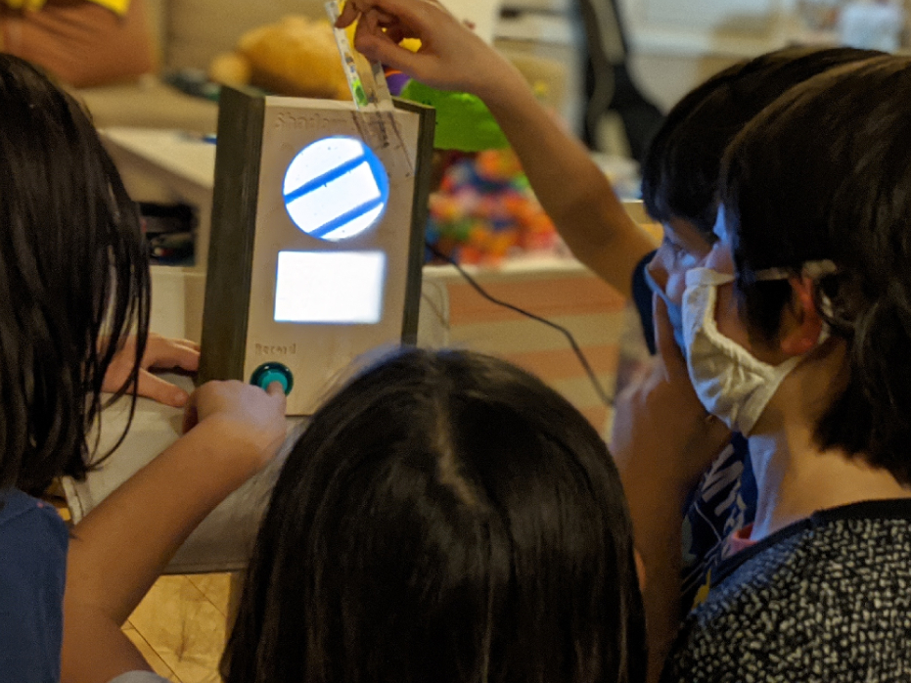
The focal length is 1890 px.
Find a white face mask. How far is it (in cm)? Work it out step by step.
Location: (726, 357)
Endpoints: (717, 272), (743, 433)
Apparent size = √((743 - 717)² + (433 - 272)²) = 163 px
Physical size ≈ 12.0 cm
Distance = focal length · physical size / apparent size = 1890 · 12.0 / 163 = 139.1 cm
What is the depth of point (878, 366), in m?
1.309
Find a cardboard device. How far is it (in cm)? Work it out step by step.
Location: (290, 283)
Endpoints: (171, 572), (382, 107)
Apparent size = √((382 - 171)² + (572 - 107)²) = 511 px
Physical size ≈ 40.9 cm
Distance = focal length · physical size / apparent size = 1890 · 40.9 / 511 = 151.3 cm
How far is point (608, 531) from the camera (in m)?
1.218
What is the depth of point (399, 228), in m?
1.531
